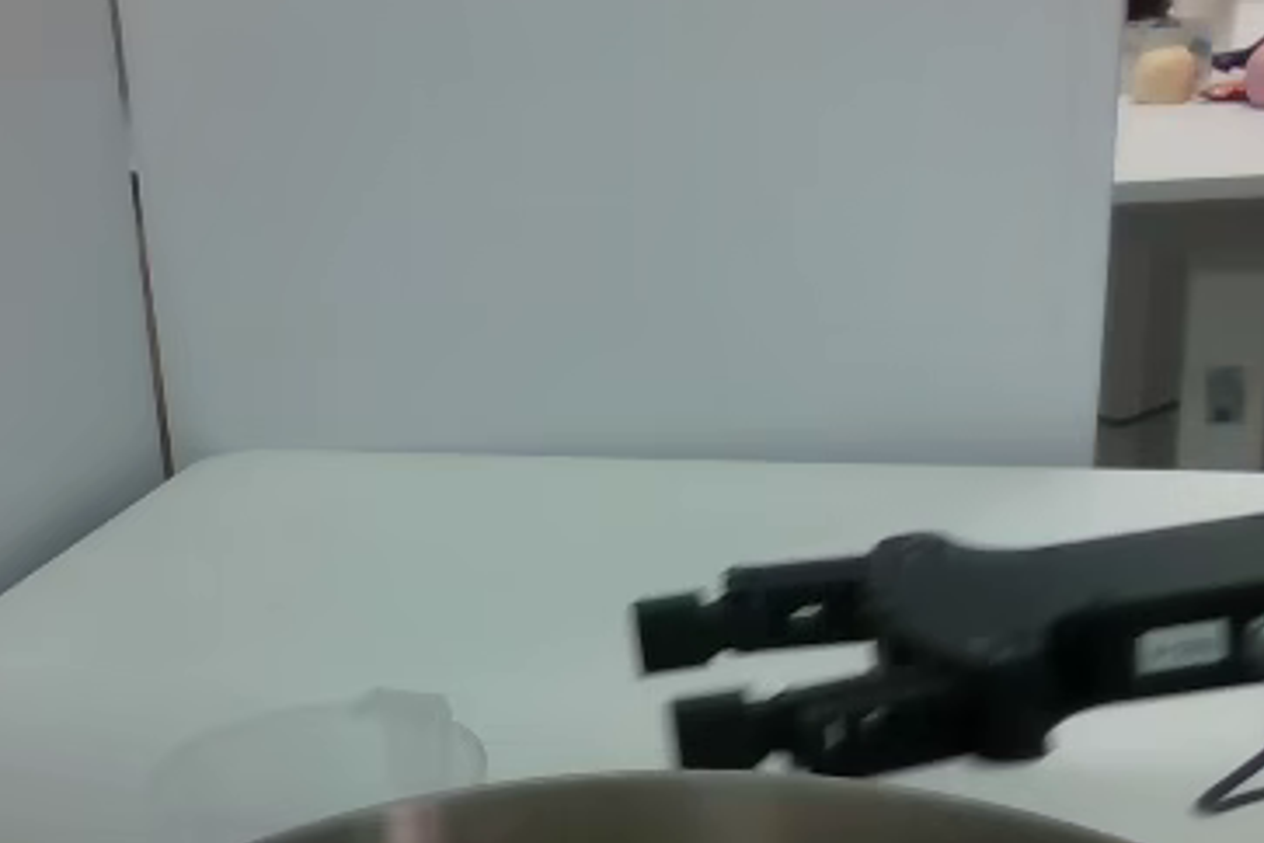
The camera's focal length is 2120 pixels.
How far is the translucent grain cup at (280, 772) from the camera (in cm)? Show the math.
Actual size ≈ 9.4 cm
Edges: (157, 809), (458, 721)
Apparent size = √((458 − 157)² + (809 − 721)²) = 314 px
Distance from the camera = focal length × actual size ÷ apparent size = 2120 × 9.4 ÷ 314 = 63.5 cm
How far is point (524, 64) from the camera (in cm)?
83.9
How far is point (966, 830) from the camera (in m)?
0.381
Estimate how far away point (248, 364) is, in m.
0.928
